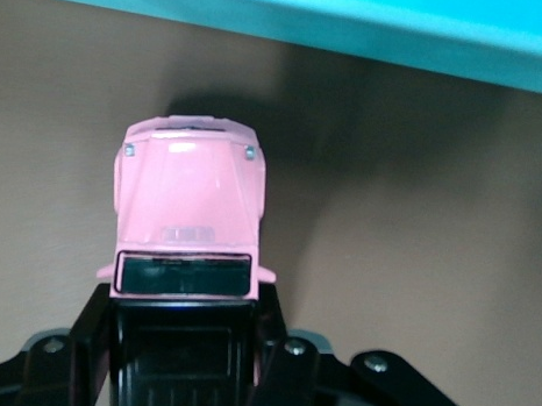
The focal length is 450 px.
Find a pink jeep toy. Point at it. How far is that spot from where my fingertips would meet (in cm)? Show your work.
Where the fingertips would meet: pixel (188, 308), depth ≈ 16.4 cm
Pink jeep toy: pixel (187, 171), depth ≈ 14.5 cm
Forward = object depth - fingertip depth = 14.5 - 16.4 = -1.9 cm
Right of the fingertips ≈ 0.1 cm
Down from the fingertips ≈ -5.1 cm
Total distance = sqrt(forward^2 + right^2 + down^2) = sqrt((-1.9)^2 + 0.1^2 + (-5.1)^2) = 5.4 cm
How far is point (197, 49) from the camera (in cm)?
19.0
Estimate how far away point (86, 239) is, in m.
0.198
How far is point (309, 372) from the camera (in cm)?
10.5
